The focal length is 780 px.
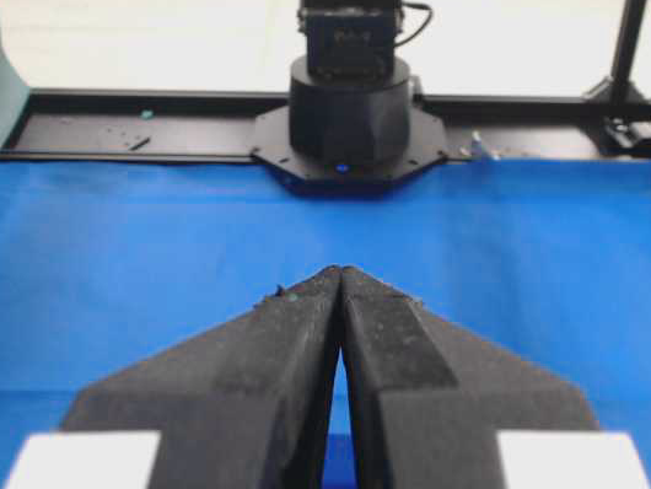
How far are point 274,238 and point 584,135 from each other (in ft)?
1.309

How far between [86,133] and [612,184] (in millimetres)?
566

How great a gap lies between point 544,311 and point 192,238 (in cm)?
30.7

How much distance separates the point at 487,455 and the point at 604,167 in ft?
2.380

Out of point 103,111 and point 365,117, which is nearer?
point 365,117

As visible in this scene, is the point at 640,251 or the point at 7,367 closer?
the point at 7,367

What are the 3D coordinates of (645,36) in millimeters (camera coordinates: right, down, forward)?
(507, -330, 1235)

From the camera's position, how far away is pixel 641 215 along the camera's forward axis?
0.729 meters

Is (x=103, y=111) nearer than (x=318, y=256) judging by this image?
No

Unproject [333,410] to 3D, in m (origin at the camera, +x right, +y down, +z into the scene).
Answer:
(0.005, 0.110, 0.516)

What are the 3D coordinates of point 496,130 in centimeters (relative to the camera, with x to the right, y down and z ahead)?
(19.4, -12.8, 88.4)

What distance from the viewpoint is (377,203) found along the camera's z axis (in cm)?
74.6

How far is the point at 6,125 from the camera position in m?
0.859

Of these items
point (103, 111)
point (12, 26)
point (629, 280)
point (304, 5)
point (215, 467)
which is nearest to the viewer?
point (215, 467)

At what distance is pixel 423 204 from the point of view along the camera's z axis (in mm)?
744

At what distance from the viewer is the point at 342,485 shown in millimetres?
426

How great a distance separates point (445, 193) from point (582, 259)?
0.150 meters

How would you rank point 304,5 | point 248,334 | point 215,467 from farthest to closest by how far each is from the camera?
point 304,5 → point 248,334 → point 215,467

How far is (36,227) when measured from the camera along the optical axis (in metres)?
0.711

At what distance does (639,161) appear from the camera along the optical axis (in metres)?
0.760

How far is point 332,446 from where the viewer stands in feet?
1.443

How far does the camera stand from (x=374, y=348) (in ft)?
0.360

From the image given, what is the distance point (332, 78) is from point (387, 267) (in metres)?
0.207
